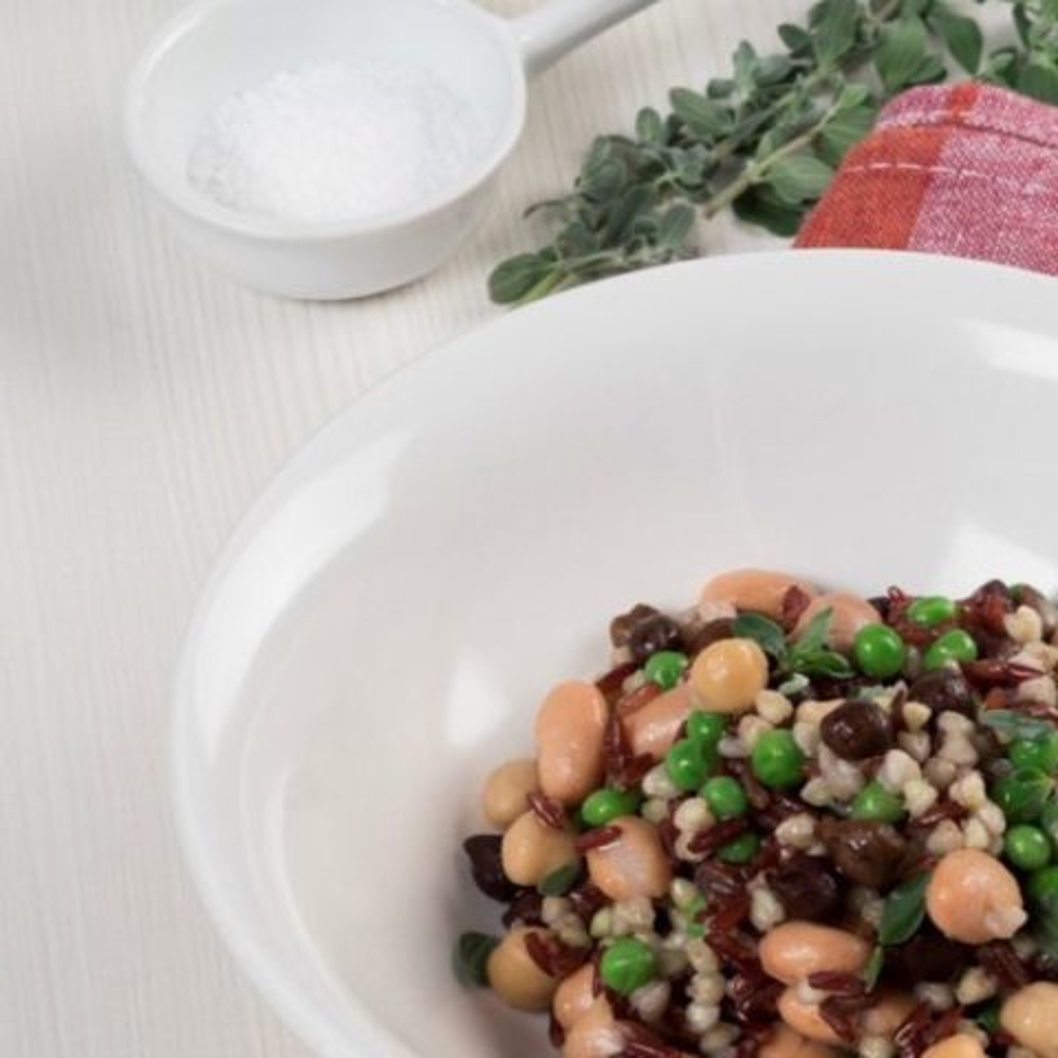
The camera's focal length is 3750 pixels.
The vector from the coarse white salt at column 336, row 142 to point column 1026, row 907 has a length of 7.3 inches.
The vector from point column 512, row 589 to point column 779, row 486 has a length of 1.5 inches.
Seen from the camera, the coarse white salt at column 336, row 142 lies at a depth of 22.3 inches.
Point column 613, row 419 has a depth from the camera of 19.5 inches.
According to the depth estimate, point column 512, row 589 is 19.4 inches from the camera.
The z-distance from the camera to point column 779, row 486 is 19.9 inches.
